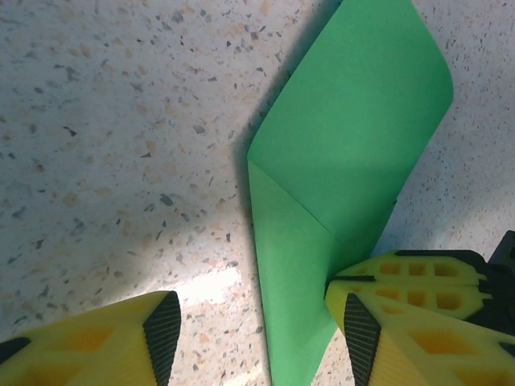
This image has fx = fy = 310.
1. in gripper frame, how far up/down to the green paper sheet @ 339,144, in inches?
up: 1.1
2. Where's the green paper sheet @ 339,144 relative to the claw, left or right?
right
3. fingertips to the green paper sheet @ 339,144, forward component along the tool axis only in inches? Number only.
2.8
